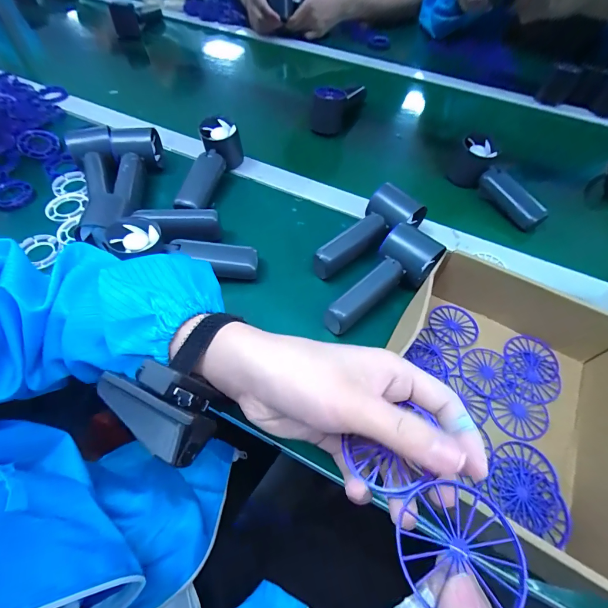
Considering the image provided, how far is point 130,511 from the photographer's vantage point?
319 mm

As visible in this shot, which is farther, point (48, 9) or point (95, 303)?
point (48, 9)

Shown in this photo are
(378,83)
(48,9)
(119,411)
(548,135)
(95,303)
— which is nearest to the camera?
(119,411)

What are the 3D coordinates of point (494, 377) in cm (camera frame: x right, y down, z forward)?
(18.3, 7.1, 31.8)

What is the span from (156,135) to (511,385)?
547mm

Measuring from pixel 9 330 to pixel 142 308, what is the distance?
4.02 inches

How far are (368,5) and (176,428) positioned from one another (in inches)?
42.26

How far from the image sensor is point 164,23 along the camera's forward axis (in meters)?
0.828

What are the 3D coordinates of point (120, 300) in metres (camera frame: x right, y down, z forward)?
(-0.121, -0.003, 0.217)

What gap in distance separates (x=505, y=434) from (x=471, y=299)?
0.136 meters

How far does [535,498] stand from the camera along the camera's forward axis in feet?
0.844

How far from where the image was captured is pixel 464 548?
5.48 inches

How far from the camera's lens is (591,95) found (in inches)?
24.15

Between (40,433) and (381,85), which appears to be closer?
(40,433)

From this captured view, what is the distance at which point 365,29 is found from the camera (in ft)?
2.855

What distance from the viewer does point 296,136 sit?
1099mm

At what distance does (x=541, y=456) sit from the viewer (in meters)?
0.278

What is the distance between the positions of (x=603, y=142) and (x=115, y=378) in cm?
84.8

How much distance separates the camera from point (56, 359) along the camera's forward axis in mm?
249

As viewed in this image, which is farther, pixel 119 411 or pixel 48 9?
pixel 48 9

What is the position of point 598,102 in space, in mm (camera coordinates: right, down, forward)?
(549, -376, 615)

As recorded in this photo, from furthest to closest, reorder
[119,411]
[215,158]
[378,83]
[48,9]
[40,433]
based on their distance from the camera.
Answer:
[48,9], [378,83], [215,158], [40,433], [119,411]

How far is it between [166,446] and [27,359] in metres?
0.158
